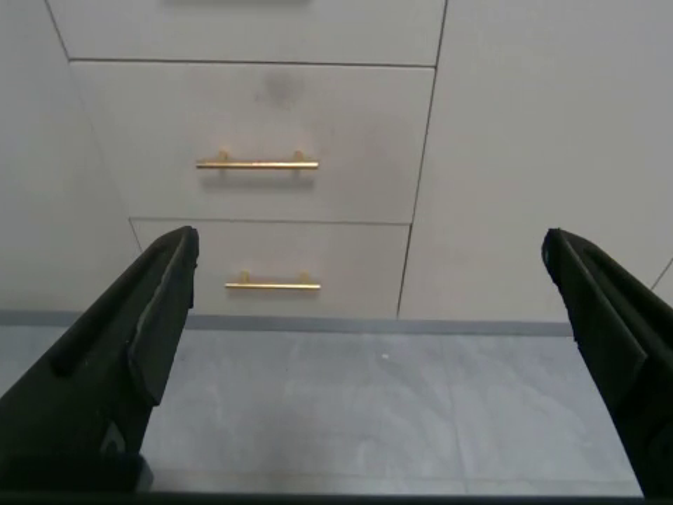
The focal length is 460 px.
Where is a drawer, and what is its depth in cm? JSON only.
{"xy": [178, 112], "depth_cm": 56.3}
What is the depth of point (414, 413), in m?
0.780
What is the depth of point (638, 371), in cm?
9.0
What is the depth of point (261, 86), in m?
0.542
